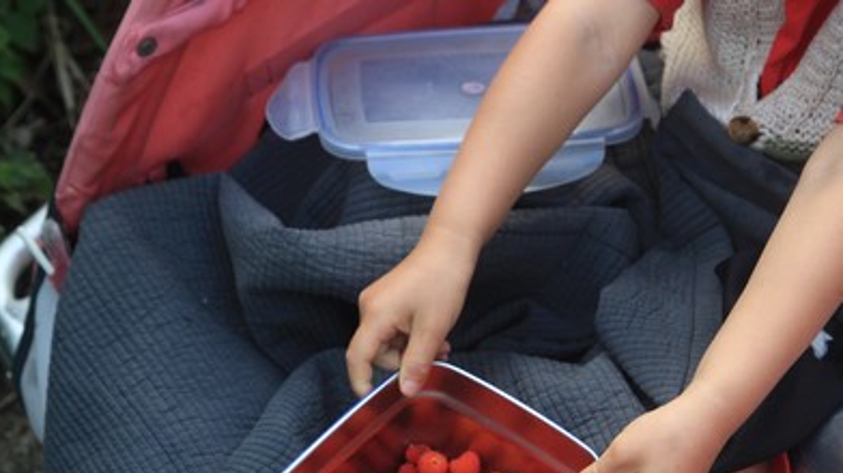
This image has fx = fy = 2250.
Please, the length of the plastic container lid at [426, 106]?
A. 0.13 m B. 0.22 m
B.
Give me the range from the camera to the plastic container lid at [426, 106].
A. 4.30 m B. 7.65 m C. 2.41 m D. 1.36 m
D.
